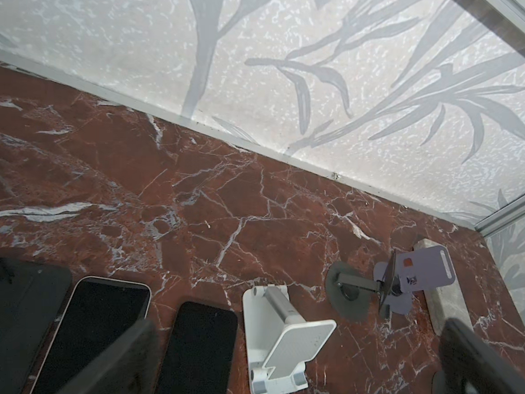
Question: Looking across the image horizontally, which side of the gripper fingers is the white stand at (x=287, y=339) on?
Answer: Left.

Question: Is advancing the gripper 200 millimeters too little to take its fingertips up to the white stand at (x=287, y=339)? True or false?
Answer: False.

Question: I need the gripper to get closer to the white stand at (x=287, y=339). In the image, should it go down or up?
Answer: Down.

